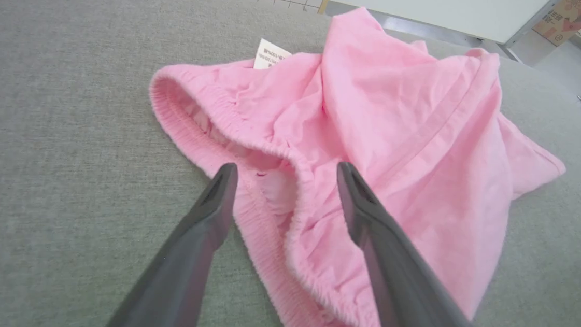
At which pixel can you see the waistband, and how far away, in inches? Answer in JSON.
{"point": [195, 130], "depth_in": 5.8}
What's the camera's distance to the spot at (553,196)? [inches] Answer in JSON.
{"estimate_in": 9.7}
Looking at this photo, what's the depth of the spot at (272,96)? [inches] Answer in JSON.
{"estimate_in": 6.2}
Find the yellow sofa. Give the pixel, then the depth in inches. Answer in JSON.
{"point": null, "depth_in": null}
